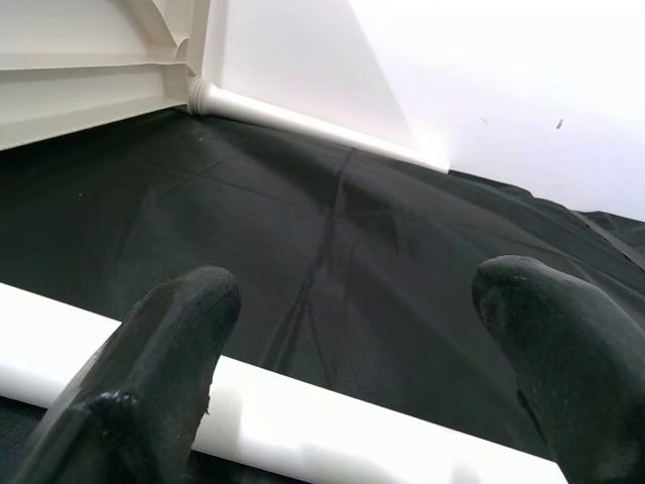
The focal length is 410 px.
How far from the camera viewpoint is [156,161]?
35.3 cm

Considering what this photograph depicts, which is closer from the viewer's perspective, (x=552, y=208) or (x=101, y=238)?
(x=101, y=238)

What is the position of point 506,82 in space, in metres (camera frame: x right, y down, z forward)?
(0.265, -0.219, 0.570)

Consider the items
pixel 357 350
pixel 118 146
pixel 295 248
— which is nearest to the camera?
pixel 357 350

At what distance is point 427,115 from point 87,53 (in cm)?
44.0

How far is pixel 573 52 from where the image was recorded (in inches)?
21.32

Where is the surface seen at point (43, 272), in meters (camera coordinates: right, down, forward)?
(-0.126, 0.016, 0.186)

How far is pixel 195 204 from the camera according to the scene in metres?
0.294

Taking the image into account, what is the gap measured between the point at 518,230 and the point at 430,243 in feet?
0.494

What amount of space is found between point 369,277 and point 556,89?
490 millimetres

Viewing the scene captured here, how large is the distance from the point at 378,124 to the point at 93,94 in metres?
0.385

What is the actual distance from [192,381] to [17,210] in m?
0.218

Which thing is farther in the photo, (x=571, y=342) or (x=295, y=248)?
(x=295, y=248)

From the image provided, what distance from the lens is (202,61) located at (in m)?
0.569

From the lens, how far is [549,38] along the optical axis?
0.539 metres

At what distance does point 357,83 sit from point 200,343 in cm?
58.3

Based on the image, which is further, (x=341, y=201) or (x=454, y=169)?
(x=454, y=169)

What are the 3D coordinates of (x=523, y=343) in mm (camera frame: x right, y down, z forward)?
(42, 22, 82)

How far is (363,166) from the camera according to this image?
1.577 feet

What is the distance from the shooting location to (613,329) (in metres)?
0.064

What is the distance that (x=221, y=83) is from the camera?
631 millimetres

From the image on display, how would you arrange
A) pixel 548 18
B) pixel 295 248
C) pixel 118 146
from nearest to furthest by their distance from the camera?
1. pixel 295 248
2. pixel 118 146
3. pixel 548 18

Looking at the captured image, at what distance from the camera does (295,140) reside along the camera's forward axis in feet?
1.775
